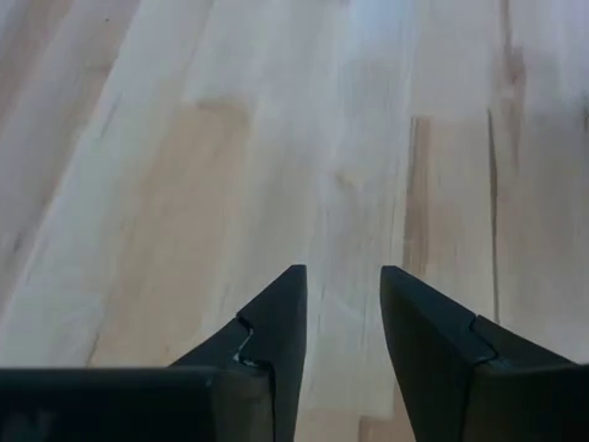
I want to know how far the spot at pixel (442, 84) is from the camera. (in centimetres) It's about 22.9 cm away.
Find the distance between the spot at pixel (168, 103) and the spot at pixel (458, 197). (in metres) My estimate is 0.165 m.
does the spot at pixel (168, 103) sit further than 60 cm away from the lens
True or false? False.
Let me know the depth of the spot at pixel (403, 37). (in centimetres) It's roughly 24.4 cm from the lens.
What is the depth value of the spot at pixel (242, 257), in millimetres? That's 193 mm.
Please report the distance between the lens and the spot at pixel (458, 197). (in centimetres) Maybe 20.1 cm.
